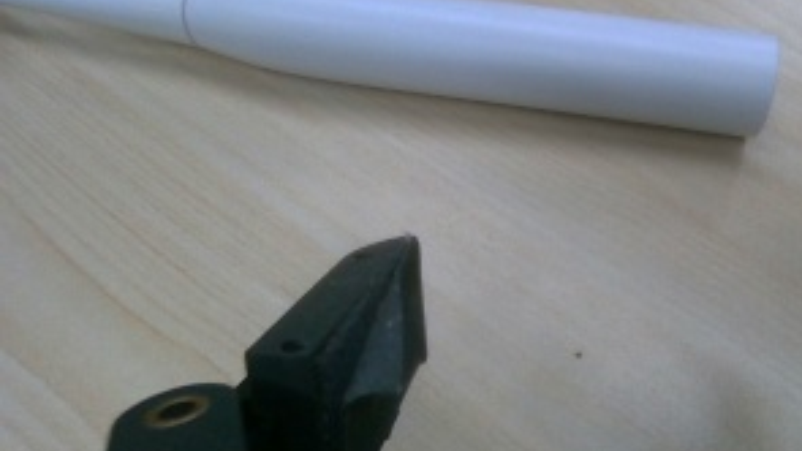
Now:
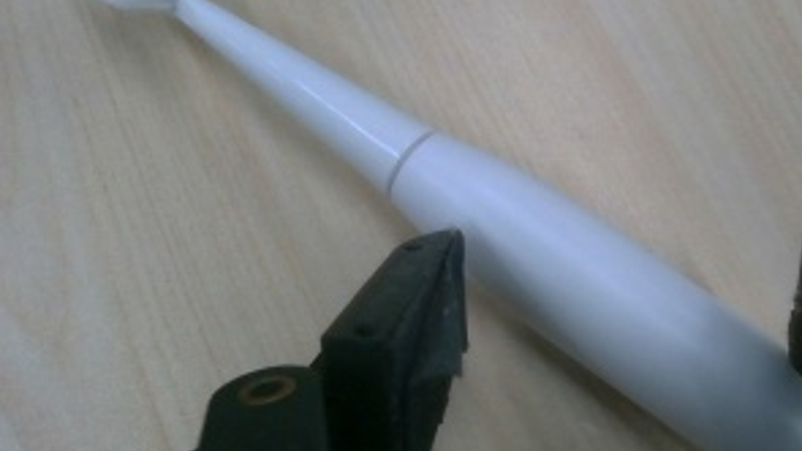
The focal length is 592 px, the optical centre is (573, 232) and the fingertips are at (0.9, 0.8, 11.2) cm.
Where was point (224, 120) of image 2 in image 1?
[57, 67]
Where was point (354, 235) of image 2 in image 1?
[190, 98]
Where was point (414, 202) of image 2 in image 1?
[217, 40]
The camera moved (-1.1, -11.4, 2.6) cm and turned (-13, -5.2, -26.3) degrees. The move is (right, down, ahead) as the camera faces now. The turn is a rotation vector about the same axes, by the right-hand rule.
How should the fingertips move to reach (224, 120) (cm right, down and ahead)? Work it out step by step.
In image 1: (57, 67)
Lens distortion: small
Without the rotation = (57, 67) rotated by (13, 5.2, 26.3) degrees = (243, -293)
Parallax in y = -293 - 120 = -413 px
Pixels from centre = -293 - 232 = -525 px
Depth = (focal length * move down - pixels from centre * move ahead) / parallax = (592 * (-11.4) - (-525) * 2.6) / (-413) = (-6748.8 - (-1365)) / (-413) = -5383.8 / (-413) = 13.0 cm
Right of the camera = (x - centre x) * depth / focal length = (224 - 573) * 13.0 / 592 = -7.7 cm
Down from the camera = (y - centre y) * depth / focal length = (120 - 232) * 13.0 / 592 = -2.5 cm
Offset = (right, down, depth) - fingertips = (-7.7, -2.5, 13.0) - (0.9, 0.8, 11.2) = (-8.6, -3.3, 1.8) cm
Between the fingers? no
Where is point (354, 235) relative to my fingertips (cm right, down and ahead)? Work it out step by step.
In image 1: (190, 98)
Lens distortion: small
Without the rotation = (190, 98) rotated by (13, 5.2, 26.3) degrees = (357, -199)
Parallax in y = -199 - 235 = -434 px
Pixels from centre = -199 - 232 = -431 px
Depth = (focal length * move down - pixels from centre * move ahead) / parallax = (592 * (-11.4) - (-431) * 2.6) / (-434) = (-6748.8 - (-1120.6)) / (-434) = -5628.2 / (-434) = 13.0 cm
Right of the camera = (x - centre x) * depth / focal length = (354 - 573) * 13.0 / 592 = -4.8 cm
Down from the camera = (y - centre y) * depth / focal length = (235 - 232) * 13.0 / 592 = 0.1 cm
Offset = (right, down, depth) - fingertips = (-4.8, 0.1, 13.0) - (0.9, 0.8, 11.2) = (-5.7, -0.7, 1.8) cm
Between the fingers? no
